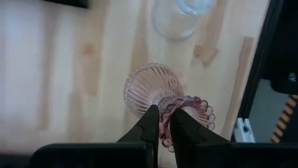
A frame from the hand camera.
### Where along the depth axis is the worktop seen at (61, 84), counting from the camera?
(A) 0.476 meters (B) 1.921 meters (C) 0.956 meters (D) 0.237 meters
(D)

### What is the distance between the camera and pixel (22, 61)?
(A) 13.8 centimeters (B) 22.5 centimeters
(B)

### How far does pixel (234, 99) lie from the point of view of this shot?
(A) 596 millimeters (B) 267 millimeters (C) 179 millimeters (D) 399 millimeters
(B)

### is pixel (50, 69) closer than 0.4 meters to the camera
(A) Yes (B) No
(A)

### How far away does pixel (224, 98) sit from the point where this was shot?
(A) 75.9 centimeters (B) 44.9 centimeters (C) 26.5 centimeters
(C)

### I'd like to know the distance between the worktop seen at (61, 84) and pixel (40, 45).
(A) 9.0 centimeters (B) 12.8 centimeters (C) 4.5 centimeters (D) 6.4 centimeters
(D)

